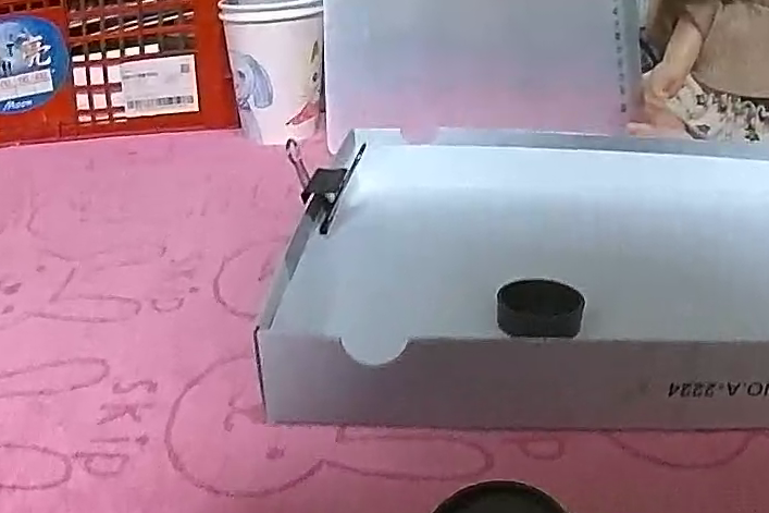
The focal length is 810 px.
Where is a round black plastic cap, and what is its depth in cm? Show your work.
Location: (535, 304)
Edges: (497, 307), (583, 309)
Apparent size = √((583 − 497)² + (309 − 307)²) = 86 px
True size ≈ 3.3 cm
Depth = focal length × true size ÷ apparent size = 810 × 3.3 ÷ 86 = 31.1 cm
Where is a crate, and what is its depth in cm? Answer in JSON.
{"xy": [136, 14], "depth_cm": 52.1}
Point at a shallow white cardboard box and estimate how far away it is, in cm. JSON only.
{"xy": [710, 259], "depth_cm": 38.1}
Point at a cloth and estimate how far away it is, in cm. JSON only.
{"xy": [3, 417], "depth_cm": 25.2}
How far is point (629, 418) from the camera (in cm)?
26.1
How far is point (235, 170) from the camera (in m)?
0.477
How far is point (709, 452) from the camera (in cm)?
25.6
